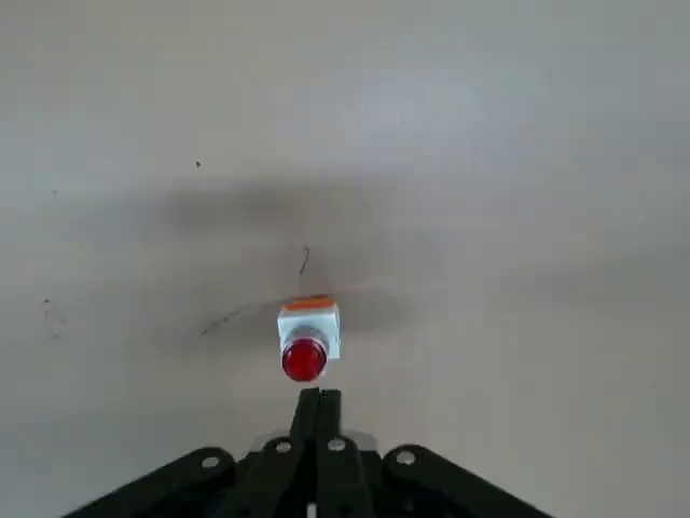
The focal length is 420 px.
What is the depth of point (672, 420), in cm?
32.2
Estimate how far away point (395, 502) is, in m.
0.100
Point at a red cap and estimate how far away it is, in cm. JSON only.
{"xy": [305, 355], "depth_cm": 23.0}
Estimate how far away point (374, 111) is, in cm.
27.0
